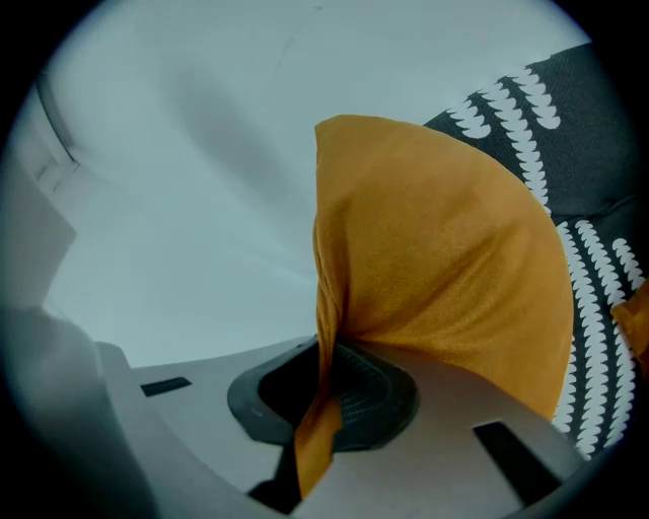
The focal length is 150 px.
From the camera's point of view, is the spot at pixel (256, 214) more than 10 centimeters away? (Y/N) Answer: Y.
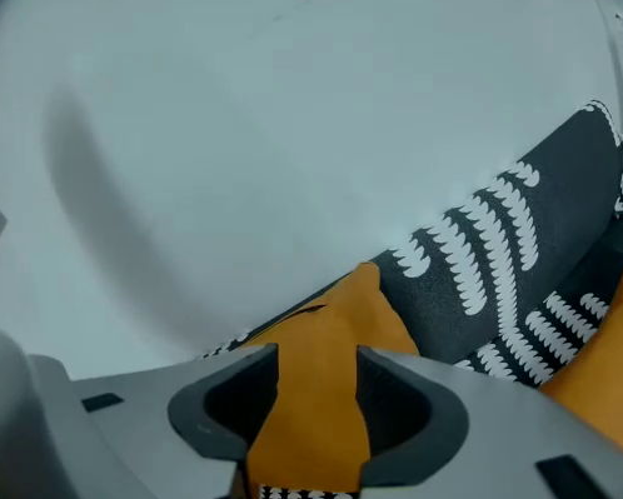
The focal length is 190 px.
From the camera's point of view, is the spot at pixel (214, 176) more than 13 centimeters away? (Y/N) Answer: Y.
